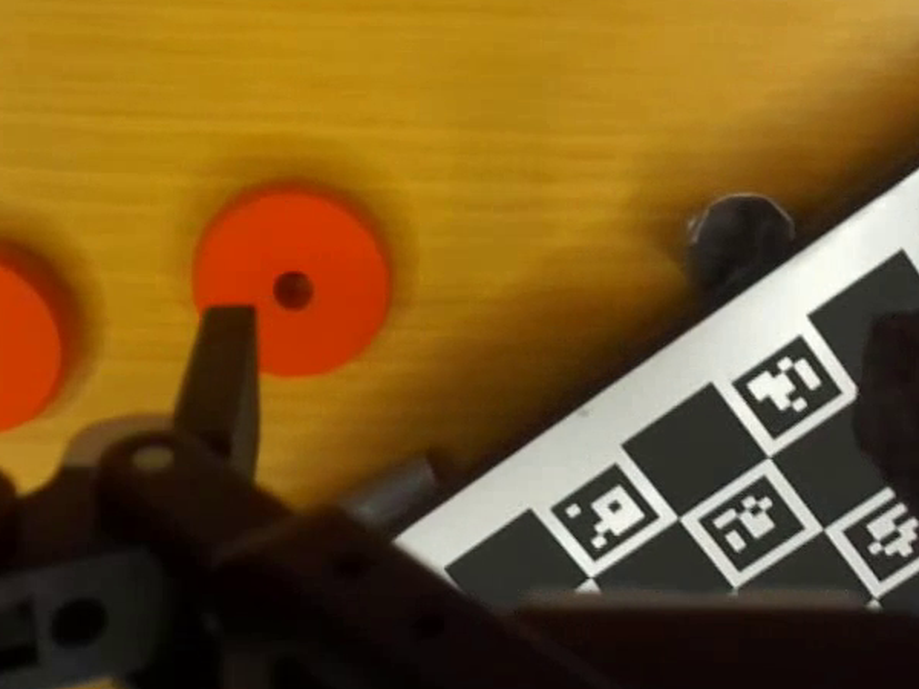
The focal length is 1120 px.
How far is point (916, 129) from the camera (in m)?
0.210
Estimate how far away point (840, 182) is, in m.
0.213
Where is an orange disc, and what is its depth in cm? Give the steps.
Location: (288, 251)
Opposite edges: (225, 209), (367, 344)
Span in pixels = √((367 - 225)² + (344 - 209)²) = 196 px
Actual span ≈ 3.6 cm
Distance from the camera = focal length · actual span / span in pixels = 1120 · 3.6 / 196 = 20.6 cm
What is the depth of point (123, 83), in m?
0.206
